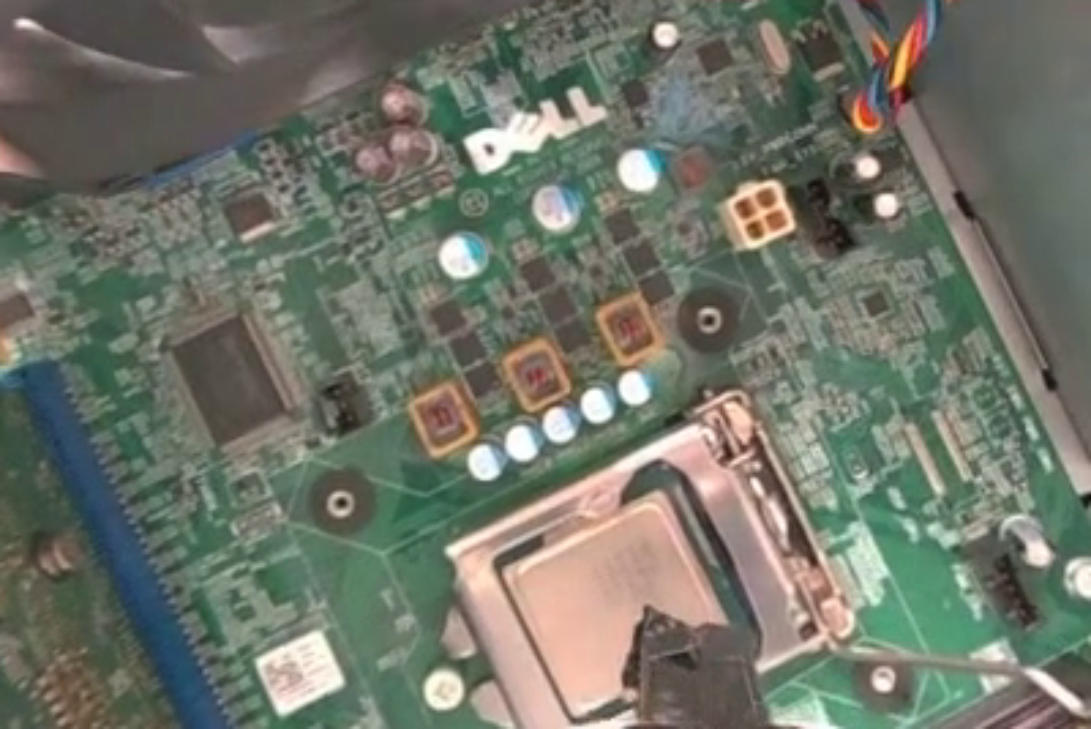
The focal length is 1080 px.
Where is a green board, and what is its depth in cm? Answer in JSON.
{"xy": [871, 364], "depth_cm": 20.8}
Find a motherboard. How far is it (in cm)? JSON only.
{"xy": [315, 446], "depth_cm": 19.8}
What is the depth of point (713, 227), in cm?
20.6
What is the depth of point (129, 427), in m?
0.195
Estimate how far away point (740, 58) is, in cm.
20.9
